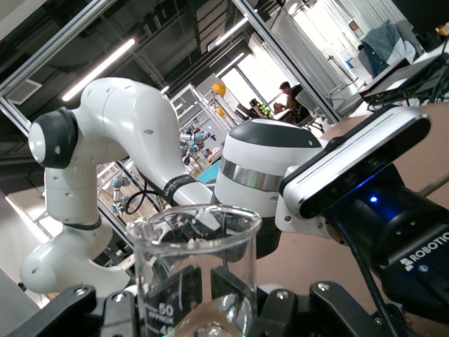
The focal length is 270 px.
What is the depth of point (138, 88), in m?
0.39
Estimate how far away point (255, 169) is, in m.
0.23
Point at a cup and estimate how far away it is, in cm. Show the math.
Pixel: (195, 250)
Endpoints: (135, 271), (255, 271)
Size in pixels = 255 - 135 = 120 px
Physical size ≈ 4.5 cm
Depth = focal length × physical size / size in pixels = 270 × 4.5 / 120 = 10.1 cm
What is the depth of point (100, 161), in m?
0.52
